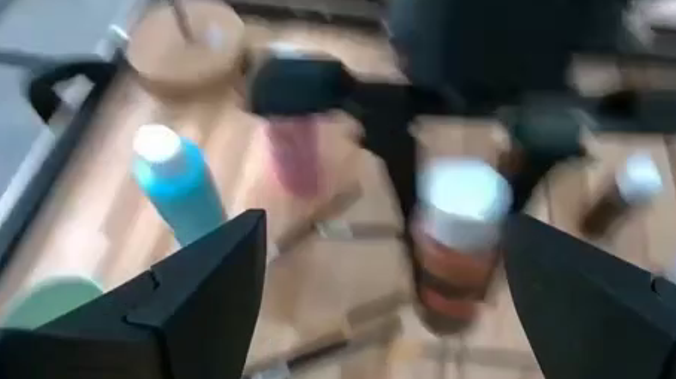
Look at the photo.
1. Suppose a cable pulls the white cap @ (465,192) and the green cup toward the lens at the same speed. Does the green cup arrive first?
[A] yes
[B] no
B
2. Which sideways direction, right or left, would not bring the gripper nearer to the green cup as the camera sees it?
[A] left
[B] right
B
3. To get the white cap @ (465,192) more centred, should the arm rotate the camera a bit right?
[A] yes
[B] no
A
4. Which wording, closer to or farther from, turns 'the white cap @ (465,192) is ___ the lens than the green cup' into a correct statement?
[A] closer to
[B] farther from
A
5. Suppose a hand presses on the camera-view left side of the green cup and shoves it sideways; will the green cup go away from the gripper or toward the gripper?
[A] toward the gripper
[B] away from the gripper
A
